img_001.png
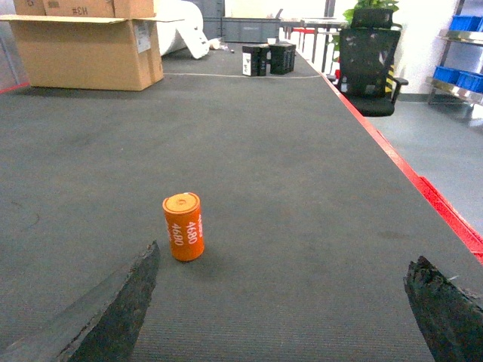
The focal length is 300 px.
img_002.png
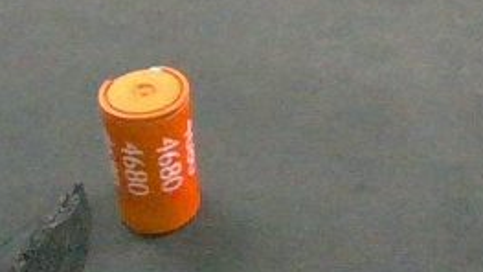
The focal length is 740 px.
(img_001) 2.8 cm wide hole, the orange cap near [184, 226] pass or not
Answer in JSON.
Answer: {"result": false}
